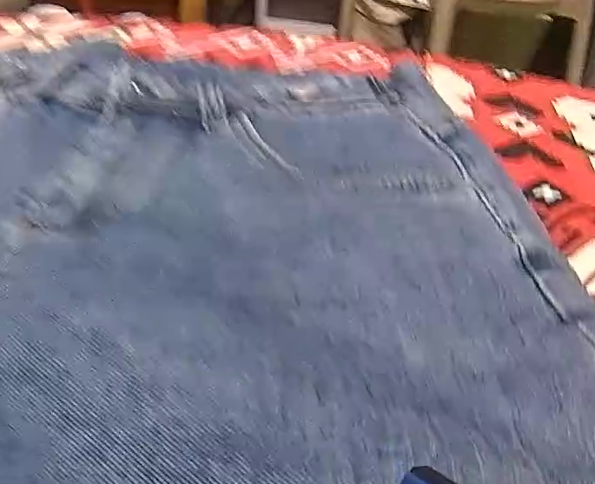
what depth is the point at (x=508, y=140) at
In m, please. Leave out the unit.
0.376
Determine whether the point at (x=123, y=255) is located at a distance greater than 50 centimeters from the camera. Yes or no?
No
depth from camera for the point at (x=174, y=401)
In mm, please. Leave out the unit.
188
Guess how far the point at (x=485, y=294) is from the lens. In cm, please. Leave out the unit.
24.5
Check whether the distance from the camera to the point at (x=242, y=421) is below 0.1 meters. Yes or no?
No
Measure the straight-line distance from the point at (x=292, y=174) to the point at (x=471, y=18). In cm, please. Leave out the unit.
125.5
